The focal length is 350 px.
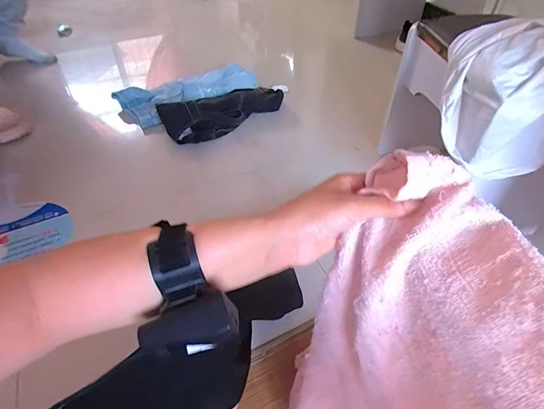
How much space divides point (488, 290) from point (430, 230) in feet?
0.18

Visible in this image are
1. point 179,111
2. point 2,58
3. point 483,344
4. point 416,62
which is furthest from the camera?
point 2,58

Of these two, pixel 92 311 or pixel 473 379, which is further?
pixel 92 311

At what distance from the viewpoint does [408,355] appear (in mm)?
295

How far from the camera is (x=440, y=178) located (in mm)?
261

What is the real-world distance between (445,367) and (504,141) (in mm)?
489

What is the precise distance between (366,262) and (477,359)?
0.10 meters

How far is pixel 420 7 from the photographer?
5.749 feet

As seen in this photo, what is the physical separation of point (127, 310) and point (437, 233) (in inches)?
9.57

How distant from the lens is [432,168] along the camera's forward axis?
0.830 feet

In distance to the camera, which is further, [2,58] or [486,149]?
[2,58]

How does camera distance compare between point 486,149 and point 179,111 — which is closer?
point 486,149

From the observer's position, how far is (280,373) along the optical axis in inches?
23.93

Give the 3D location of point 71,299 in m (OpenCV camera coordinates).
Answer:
(-0.144, 0.068, 0.253)

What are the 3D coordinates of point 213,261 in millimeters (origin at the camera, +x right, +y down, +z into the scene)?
(-45, 44, 272)

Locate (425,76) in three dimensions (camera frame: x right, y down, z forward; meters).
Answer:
(0.382, -0.318, 0.875)

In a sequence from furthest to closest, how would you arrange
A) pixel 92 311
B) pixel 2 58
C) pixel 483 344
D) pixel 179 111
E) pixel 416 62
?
pixel 2 58 → pixel 179 111 → pixel 416 62 → pixel 92 311 → pixel 483 344

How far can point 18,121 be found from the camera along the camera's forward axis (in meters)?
1.04

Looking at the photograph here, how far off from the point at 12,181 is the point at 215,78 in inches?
28.84

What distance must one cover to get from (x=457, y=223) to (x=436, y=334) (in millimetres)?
84

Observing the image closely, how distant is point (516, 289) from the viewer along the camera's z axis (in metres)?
0.21

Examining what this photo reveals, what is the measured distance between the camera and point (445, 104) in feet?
2.13

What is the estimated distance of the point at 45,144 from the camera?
3.766ft
